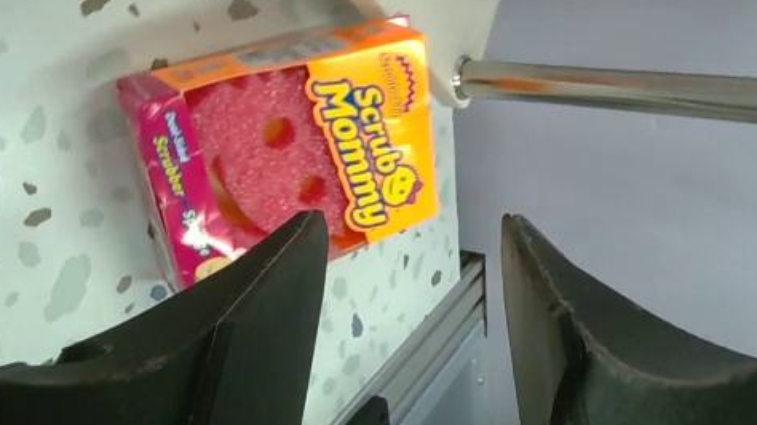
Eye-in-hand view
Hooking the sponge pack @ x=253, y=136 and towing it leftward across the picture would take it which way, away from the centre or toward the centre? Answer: Away from the centre
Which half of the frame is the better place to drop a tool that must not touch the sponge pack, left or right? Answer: Right
